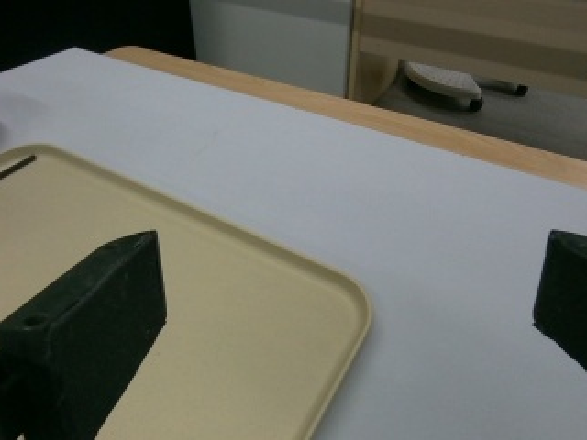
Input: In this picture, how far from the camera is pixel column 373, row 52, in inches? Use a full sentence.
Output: In this image, the depth of pixel column 373, row 52 is roughly 55.7 inches.
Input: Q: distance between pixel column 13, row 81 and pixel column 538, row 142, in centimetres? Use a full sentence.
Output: Taking depth into account, pixel column 13, row 81 and pixel column 538, row 142 are 166.3 centimetres apart.
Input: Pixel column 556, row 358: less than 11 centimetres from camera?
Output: No.
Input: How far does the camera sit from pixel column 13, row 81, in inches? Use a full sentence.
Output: From where the picture was taken, pixel column 13, row 81 is about 21.1 inches away.
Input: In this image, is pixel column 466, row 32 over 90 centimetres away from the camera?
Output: Yes.
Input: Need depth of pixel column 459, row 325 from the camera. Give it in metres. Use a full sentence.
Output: Along the camera's viewing axis, pixel column 459, row 325 is 0.255 metres out.
